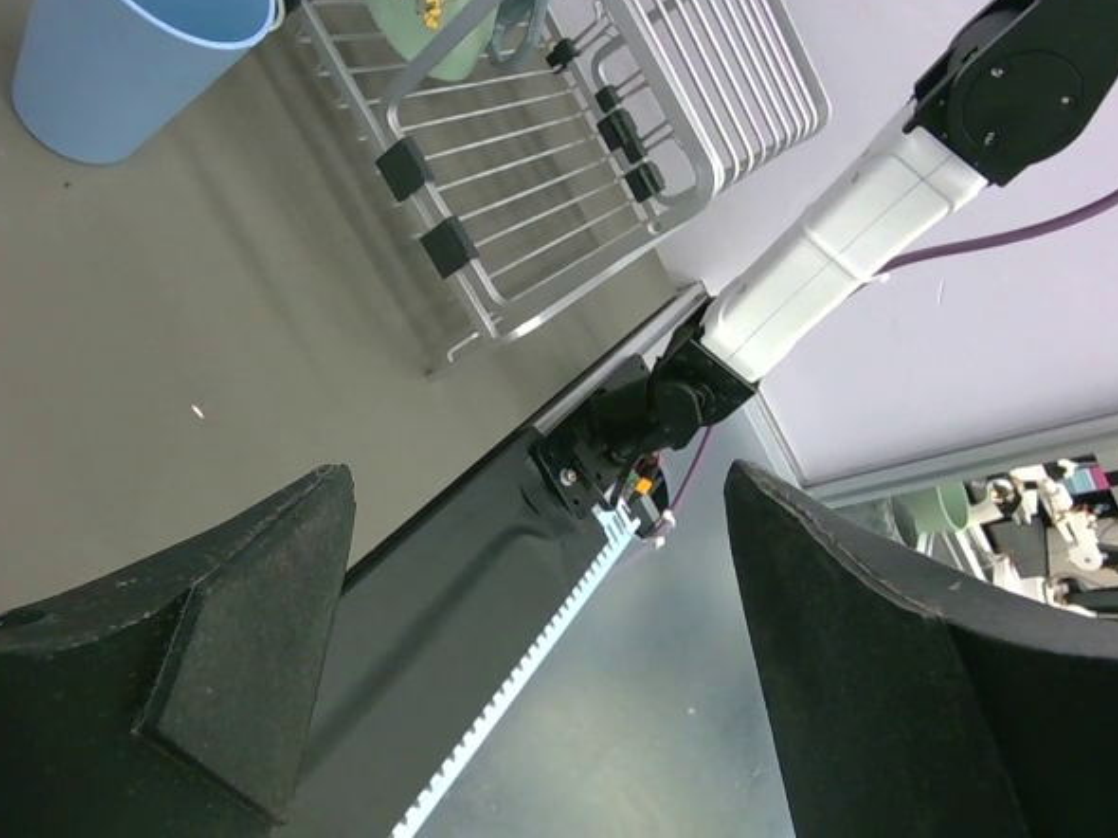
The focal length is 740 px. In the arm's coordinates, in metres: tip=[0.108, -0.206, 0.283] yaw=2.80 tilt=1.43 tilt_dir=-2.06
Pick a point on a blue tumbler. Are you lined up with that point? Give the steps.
Blue tumbler: at (167, 2)
Spot straight below the gripper: (91, 637)
Gap right in the image: about -0.068 m, after correcting for the viewing angle (in raw pixels, the point is right of the landing spot)
Gap up in the image: about 0.281 m
Image right, in the arm's axes = (cos(yaw), sin(yaw)) = (cos(2.80), sin(2.80)) = (-0.942, 0.335)
Image up, in the arm's axes = (-sin(yaw), cos(yaw)) = (-0.335, -0.942)
Move = gap right * image right + gap up * image up = -0.068 * (-0.942, 0.335) + 0.281 * (-0.335, -0.942) = (-0.030, -0.287) m
Target = tip + move = (0.108, -0.206) + (-0.030, -0.287) = (0.078, -0.493) m
Distance to move = sqrt((-0.030)^2 + (-0.287)^2) = 0.289 m
Lined up (within 0.02 m)? 0.289 >= 0.02, so no
